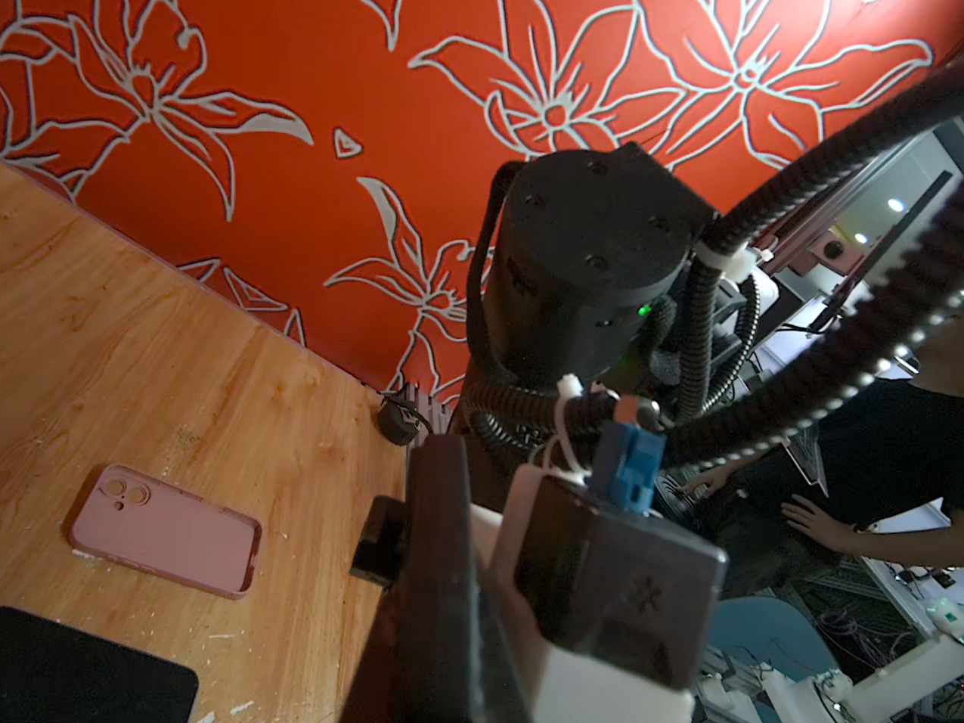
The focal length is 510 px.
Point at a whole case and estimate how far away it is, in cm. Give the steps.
Position in the image: (165, 529)
Opposite edges: (77, 501), (257, 557)
Size in pixels = √((257 - 77)² + (557 - 501)²) = 189 px
True size ≈ 15.5 cm
Distance = focal length × true size / size in pixels = 510 × 15.5 / 189 = 41.8 cm
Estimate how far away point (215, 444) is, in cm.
53.6
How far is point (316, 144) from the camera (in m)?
0.689
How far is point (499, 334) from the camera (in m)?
0.206
